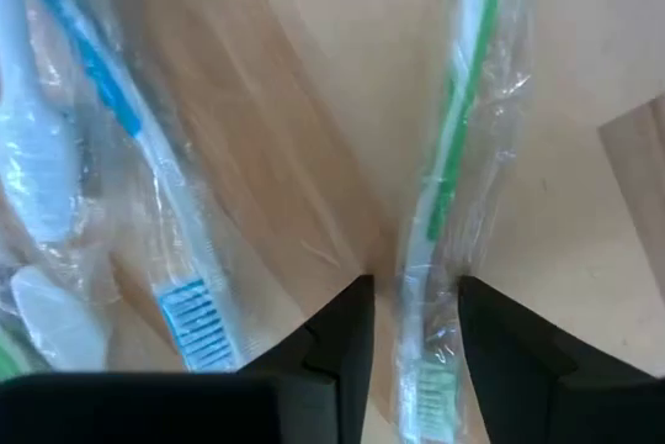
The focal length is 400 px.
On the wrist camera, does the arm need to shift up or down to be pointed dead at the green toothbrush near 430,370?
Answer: Down.
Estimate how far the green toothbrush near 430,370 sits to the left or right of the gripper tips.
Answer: Right: 0.005 m.
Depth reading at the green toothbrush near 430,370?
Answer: 0.120 m.
